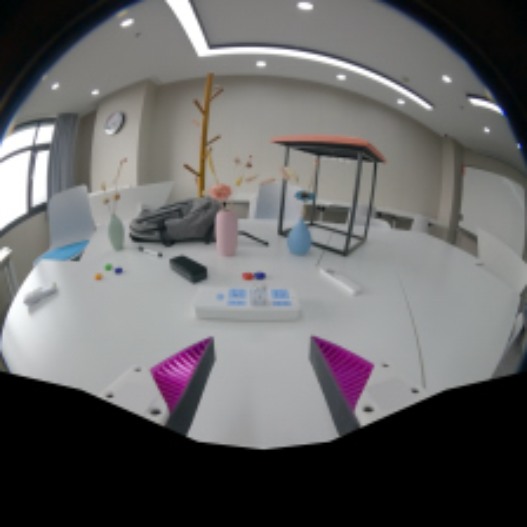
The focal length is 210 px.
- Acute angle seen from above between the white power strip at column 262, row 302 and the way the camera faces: 85°
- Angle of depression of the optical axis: 24°
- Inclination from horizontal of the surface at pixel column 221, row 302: 3°
